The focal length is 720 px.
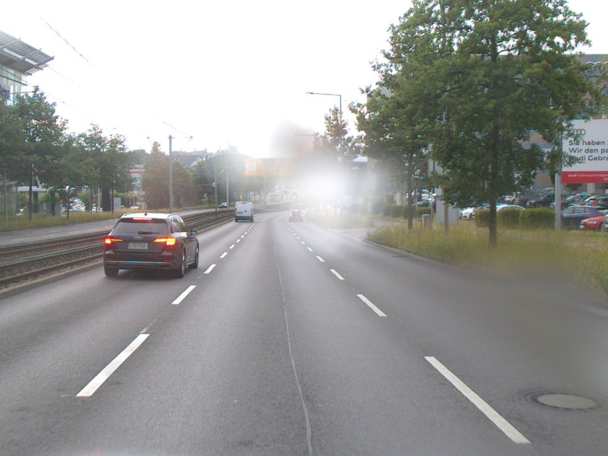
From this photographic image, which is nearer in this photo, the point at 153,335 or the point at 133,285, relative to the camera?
the point at 153,335

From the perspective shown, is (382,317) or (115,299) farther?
(115,299)

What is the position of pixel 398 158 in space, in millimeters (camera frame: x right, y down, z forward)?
(4441, -3127, 34003)

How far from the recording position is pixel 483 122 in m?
20.2

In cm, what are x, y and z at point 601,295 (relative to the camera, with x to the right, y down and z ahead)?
(480, 104, 1181)

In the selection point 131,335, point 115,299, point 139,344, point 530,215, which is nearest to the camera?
point 139,344

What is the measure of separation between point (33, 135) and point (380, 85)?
144 ft

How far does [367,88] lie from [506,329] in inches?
1002

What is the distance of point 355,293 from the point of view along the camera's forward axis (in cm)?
1407

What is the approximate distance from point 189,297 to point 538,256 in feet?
32.2

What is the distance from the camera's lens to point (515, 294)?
13.9 meters

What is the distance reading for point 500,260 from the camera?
1884 cm

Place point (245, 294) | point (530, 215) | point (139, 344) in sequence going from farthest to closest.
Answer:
1. point (530, 215)
2. point (245, 294)
3. point (139, 344)

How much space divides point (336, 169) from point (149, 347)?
6232cm

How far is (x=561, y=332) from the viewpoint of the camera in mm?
9567

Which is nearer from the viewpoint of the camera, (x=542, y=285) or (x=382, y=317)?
(x=382, y=317)

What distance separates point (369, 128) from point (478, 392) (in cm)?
2588

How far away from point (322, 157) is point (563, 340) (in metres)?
62.2

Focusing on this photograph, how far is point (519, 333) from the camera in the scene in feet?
30.9

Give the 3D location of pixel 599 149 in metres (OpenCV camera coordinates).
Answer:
(17.08, -4.33, 42.05)

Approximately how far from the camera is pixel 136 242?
14.9 metres

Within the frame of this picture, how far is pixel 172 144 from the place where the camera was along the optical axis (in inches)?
2364

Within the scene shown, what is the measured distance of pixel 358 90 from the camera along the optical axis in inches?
1335
